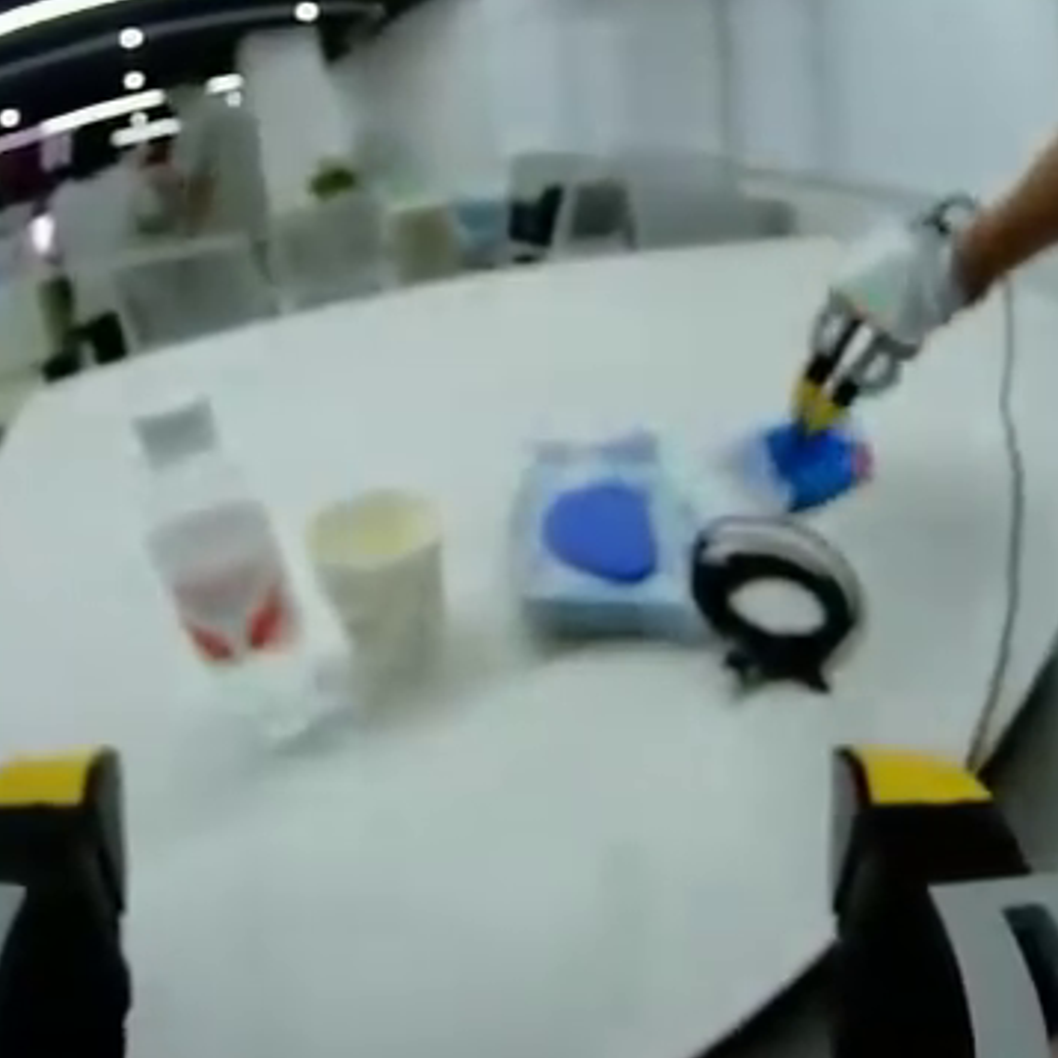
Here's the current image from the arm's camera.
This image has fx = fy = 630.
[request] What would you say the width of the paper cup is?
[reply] 0.055 m.
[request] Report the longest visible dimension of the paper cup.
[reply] 0.103 m.
